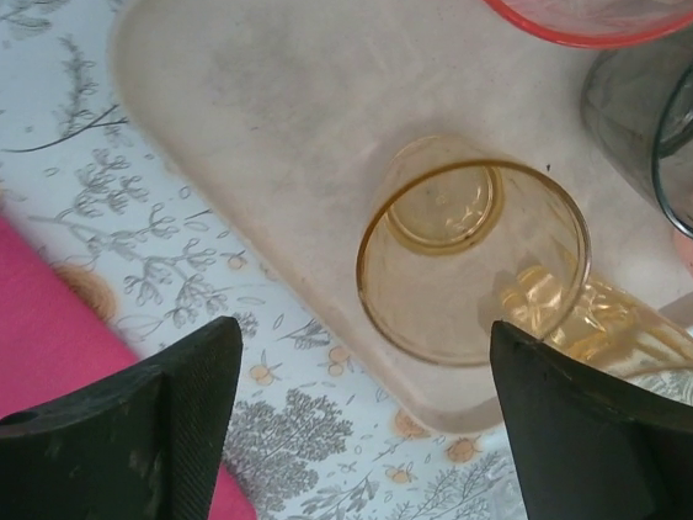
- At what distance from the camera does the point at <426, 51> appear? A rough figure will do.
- Maybe 19 centimetres.
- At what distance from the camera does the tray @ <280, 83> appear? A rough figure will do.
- Maybe 20 centimetres.
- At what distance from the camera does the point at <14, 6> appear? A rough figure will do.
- Maybe 20 centimetres.
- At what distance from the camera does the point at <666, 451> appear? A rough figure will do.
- Maybe 6 centimetres.
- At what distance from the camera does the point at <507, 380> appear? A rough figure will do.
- Maybe 13 centimetres.
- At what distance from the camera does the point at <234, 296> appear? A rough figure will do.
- Maybe 25 centimetres.
